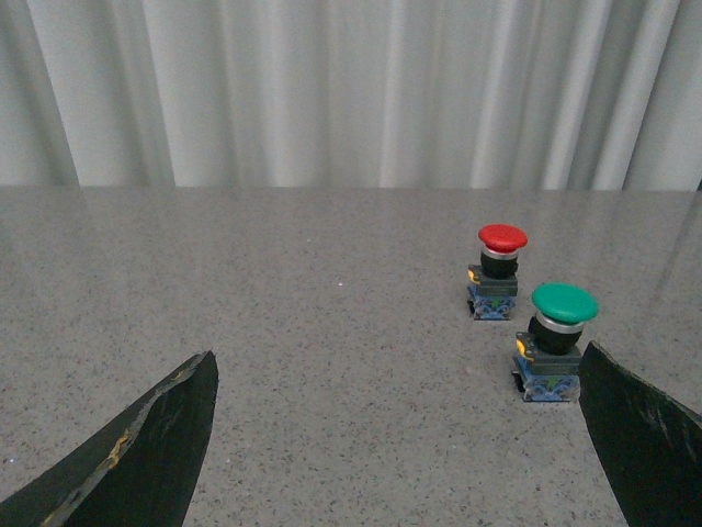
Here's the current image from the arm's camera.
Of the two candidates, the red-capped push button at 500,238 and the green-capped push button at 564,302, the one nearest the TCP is the green-capped push button.
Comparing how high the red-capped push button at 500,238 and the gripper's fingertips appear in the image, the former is higher.
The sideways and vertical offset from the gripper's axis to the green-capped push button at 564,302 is 0.119 m to the right and 0.078 m down.
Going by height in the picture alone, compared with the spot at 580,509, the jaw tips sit higher.
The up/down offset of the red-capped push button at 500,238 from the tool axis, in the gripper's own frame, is 0.078 m down.
